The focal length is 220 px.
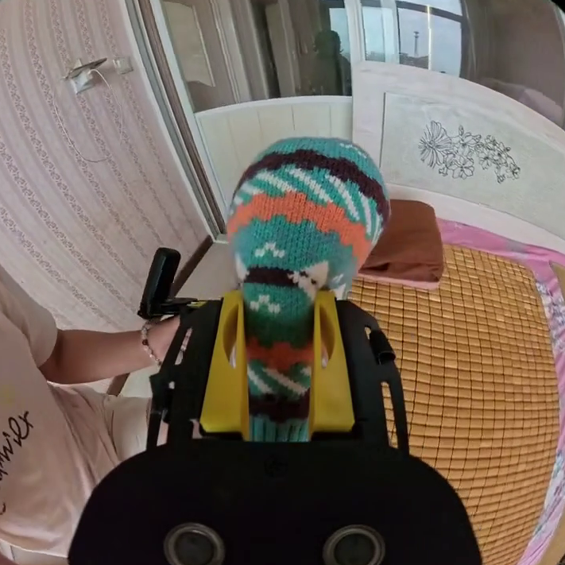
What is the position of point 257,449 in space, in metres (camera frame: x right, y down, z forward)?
(-0.006, 0.042, 0.046)

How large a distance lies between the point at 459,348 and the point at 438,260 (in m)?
0.263

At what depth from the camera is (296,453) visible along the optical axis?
0.045m

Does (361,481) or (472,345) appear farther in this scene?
(472,345)

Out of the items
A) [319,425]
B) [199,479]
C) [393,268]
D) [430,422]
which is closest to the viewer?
[199,479]

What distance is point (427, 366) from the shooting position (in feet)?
1.627

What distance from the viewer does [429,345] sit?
0.530 meters

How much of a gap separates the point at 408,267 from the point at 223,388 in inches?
26.45

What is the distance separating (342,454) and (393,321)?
0.630 metres

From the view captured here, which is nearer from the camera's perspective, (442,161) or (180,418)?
(180,418)

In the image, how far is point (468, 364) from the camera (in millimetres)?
474

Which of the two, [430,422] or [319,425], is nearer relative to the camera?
[319,425]

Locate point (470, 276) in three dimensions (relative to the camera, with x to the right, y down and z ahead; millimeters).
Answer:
(691, -28, 653)

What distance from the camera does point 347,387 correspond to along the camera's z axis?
0.068m

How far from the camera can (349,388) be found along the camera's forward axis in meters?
0.068

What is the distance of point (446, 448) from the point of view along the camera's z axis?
356 millimetres

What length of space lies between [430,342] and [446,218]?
2.175ft

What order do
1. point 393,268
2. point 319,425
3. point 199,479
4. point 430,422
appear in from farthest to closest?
point 393,268, point 430,422, point 319,425, point 199,479

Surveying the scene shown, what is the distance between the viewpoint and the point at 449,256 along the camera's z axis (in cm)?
72.0

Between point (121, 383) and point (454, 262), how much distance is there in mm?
1716

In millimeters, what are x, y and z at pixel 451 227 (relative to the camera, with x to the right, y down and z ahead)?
(758, -248, 817)

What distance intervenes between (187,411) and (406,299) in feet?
2.308

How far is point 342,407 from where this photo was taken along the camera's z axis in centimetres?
6.2
